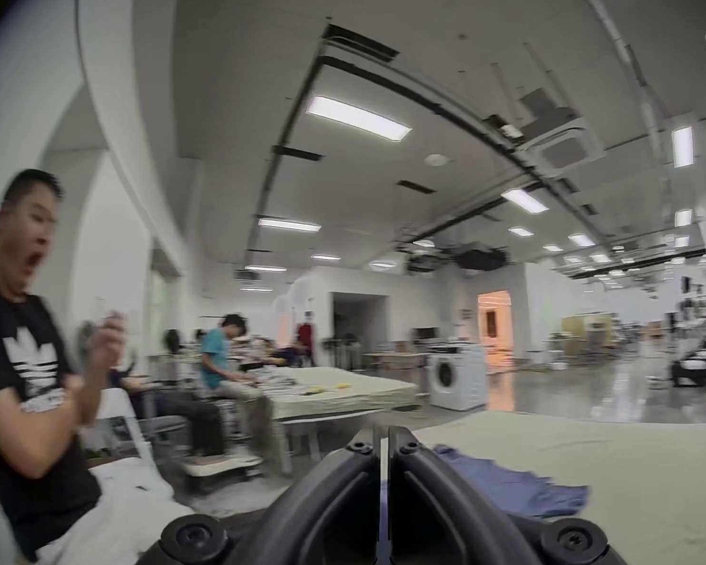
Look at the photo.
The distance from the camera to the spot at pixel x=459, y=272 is 808 cm.
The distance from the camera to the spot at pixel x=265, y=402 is 176 cm.
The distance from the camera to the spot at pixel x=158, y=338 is 399 cm.
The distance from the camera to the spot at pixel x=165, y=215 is 361 cm.
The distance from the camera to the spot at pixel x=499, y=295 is 702 cm.
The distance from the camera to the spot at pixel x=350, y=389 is 203 cm.
